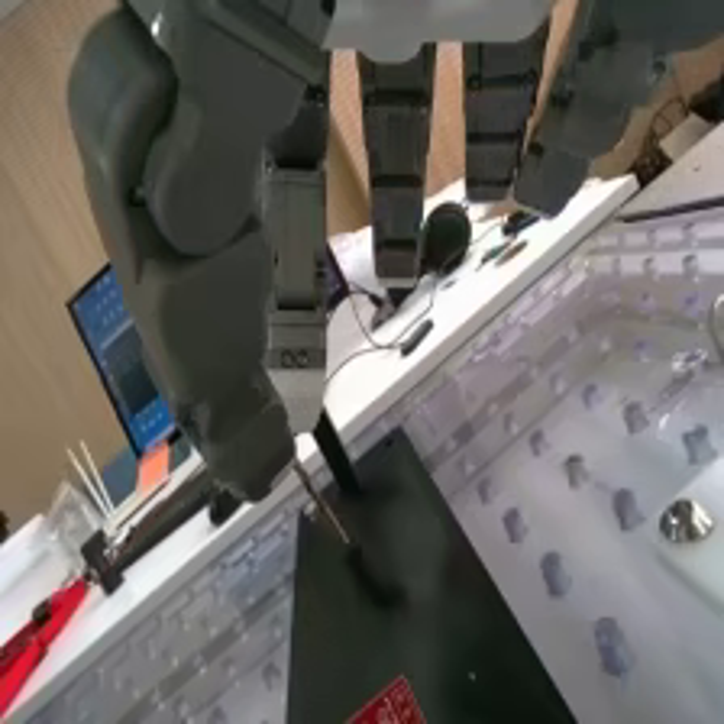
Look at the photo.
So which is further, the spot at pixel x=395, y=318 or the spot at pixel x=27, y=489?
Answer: spot at pixel x=27, y=489
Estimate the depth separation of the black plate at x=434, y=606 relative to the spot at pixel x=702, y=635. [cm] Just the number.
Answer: 4.1
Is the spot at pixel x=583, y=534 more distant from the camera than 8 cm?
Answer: Yes.
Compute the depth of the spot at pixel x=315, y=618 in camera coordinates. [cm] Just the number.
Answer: 16.0
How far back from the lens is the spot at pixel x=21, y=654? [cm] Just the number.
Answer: 64.8
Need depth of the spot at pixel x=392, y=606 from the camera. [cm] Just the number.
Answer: 13.9
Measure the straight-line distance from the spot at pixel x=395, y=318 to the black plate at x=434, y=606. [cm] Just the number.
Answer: 76.2
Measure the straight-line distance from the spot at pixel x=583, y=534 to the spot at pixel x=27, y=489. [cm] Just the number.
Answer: 323.0
